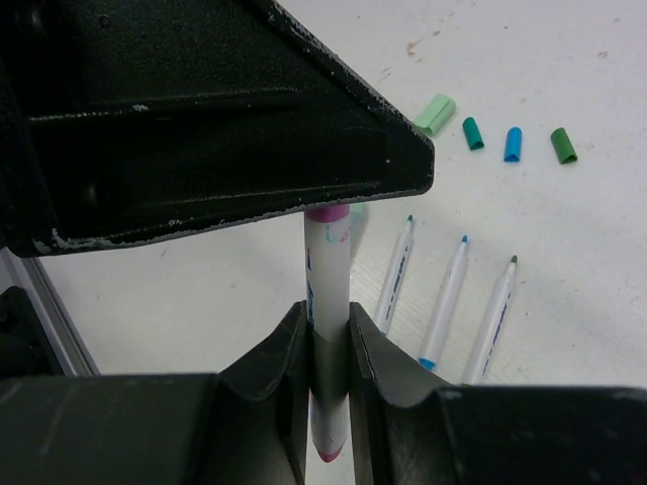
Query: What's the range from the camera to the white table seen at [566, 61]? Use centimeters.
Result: 37.2 centimeters.
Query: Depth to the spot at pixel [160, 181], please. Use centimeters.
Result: 7.6 centimeters.
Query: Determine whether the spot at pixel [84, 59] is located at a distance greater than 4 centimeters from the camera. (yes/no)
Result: Yes.
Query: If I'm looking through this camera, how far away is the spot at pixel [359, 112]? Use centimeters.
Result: 8.3 centimeters.
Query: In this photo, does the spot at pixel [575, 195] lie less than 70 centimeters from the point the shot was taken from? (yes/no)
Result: Yes.
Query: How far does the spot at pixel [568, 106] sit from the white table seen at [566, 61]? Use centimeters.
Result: 5.6 centimeters.
